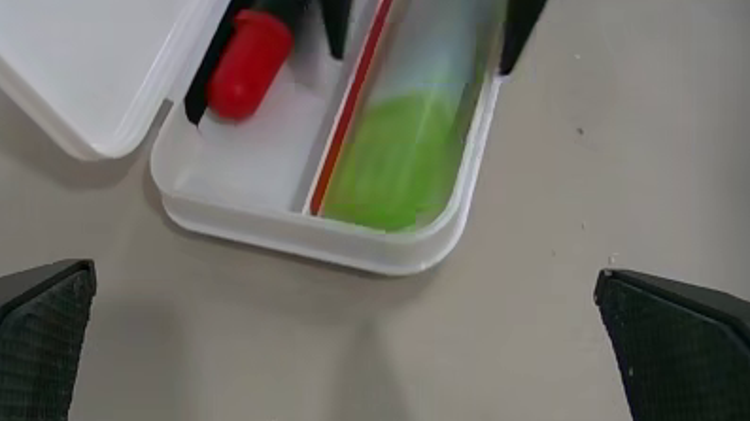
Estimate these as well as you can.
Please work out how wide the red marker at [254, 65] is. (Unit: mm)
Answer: Looks like 17 mm.
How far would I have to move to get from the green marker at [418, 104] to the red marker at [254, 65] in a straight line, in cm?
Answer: I'd say 5 cm.
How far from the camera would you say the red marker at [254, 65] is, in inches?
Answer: Somewhere near 9 in.
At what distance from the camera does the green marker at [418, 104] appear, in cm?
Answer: Maybe 21 cm.
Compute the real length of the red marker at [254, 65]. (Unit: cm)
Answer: Around 4 cm long.
